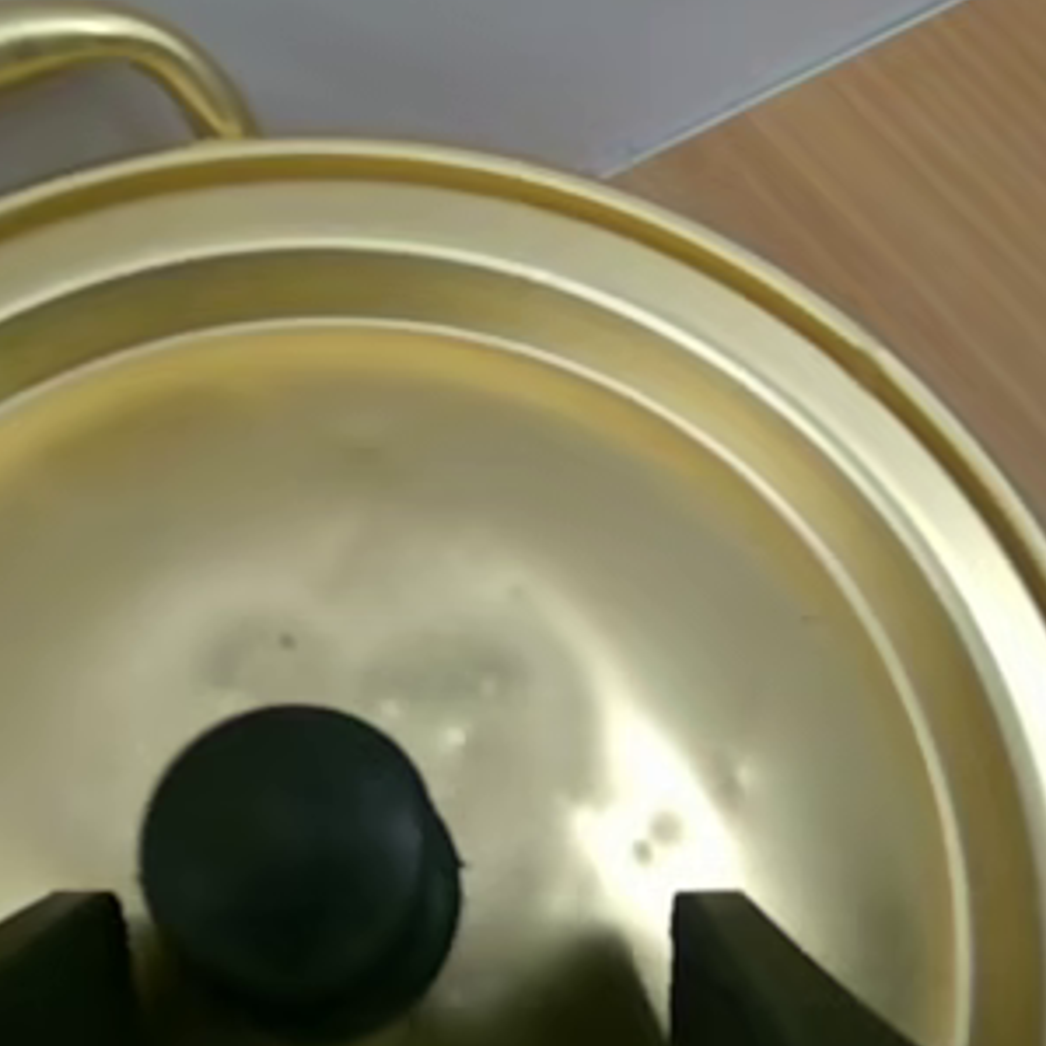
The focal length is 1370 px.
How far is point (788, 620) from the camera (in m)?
0.139
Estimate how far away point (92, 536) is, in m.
0.135
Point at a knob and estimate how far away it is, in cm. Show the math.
Position in the image: (302, 858)
Edges: (167, 938), (436, 810)
Span in the image = sqrt((436 - 167)**2 + (938 - 810)**2) = 298 px
Actual span ~ 2.2 cm
Distance = focal length * actual span / span in the image = 1370 * 2.2 / 298 = 10.1 cm
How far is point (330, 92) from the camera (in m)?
0.195
